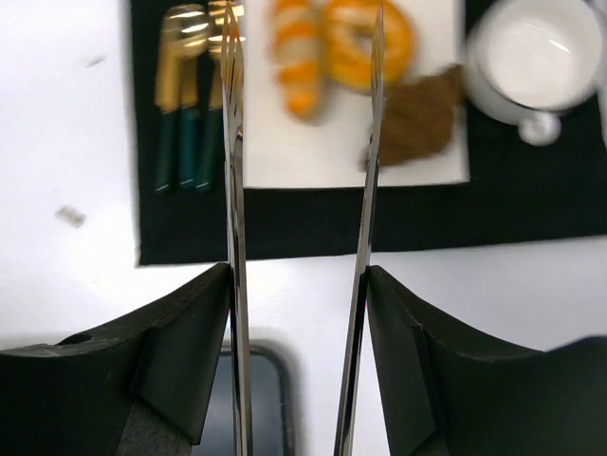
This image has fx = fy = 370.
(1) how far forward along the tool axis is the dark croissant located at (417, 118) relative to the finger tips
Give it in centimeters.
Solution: Still 19.5 cm.
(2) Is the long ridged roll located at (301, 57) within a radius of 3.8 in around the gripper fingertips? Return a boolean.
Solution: False
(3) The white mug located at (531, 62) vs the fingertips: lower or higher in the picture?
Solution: In the picture, the white mug located at (531, 62) appears higher than the fingertips.
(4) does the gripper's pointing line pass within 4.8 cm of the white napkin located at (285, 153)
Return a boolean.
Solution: False
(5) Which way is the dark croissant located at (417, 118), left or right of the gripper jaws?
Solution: Right!
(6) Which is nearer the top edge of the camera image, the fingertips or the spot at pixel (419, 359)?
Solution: The fingertips are closer to the top edge than the spot at pixel (419, 359).
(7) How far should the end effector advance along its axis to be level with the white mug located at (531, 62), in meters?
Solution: Roughly 0.245 m.
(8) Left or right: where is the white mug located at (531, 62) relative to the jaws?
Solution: Right, judging by the image.
